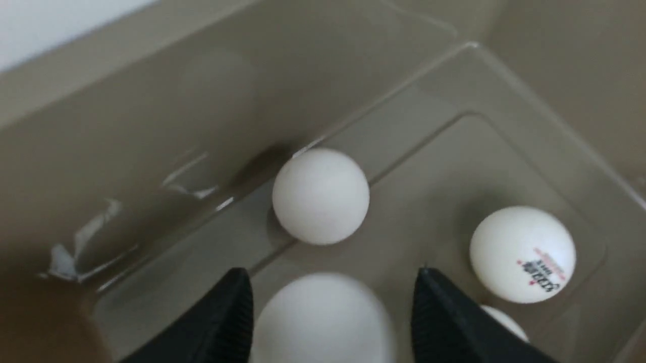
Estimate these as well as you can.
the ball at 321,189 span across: 40 mm
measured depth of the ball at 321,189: 179 mm
